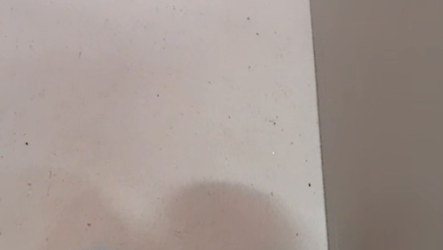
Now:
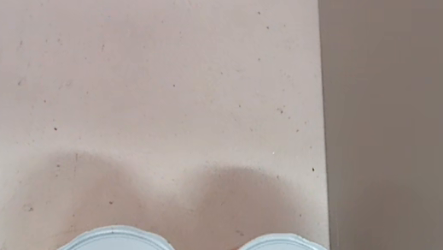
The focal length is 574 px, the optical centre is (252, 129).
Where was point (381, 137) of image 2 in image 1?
[386, 147]
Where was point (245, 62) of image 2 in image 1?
[234, 71]
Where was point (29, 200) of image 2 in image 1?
out of view
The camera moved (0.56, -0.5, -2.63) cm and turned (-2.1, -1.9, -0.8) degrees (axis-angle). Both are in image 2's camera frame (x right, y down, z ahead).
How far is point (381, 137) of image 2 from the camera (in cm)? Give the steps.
In image 1: (386, 147)
Lens distortion: small
Corrected for the turn = (386, 147) rotated by (2.1, 1.9, 0.8) degrees = (406, 128)
Shift in x = 406 - 381 = 25 px
Pixels from centre = 406 - 252 = 154 px
Depth = (focal length × move right - pixels from centre × move ahead) / shift = (574 × 0.56 - 154 × (-2.63)) / 25 = (321.44 - (-405.02)) / 25 = 726.46 / 25 = 29.1 cm
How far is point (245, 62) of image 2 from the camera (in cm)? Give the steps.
In image 1: (234, 71)
Lens distortion: small, but non-square pixels can throw off triangulation
Estimated depth ≈ 36.3 cm
